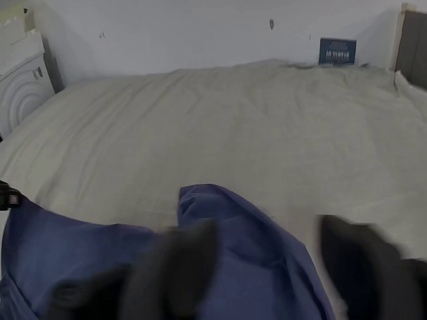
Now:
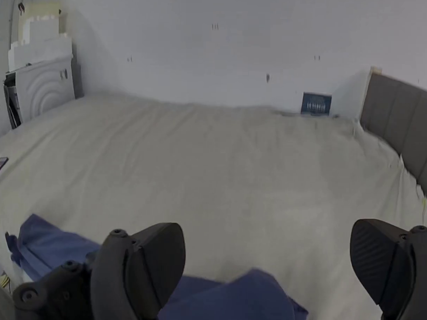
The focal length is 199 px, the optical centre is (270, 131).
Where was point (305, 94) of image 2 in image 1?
[322, 40]
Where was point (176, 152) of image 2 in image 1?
[147, 145]
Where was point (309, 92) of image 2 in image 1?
[328, 38]
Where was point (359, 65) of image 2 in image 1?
[385, 3]
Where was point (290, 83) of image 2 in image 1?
[301, 28]
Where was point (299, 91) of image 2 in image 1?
[314, 37]
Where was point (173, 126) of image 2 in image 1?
[150, 104]
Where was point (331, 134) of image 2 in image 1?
[370, 89]
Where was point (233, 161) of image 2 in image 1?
[233, 150]
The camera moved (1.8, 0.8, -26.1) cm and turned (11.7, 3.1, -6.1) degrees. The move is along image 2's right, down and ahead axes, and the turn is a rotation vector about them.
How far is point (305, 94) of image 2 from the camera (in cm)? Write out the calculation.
Match in image 1: (322, 40)
Lens distortion: too large to triangulate
Estimated depth ≈ 118.0 cm
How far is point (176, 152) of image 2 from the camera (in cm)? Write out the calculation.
Match in image 1: (147, 145)
Lens distortion: too large to triangulate
Estimated depth ≈ 61.9 cm
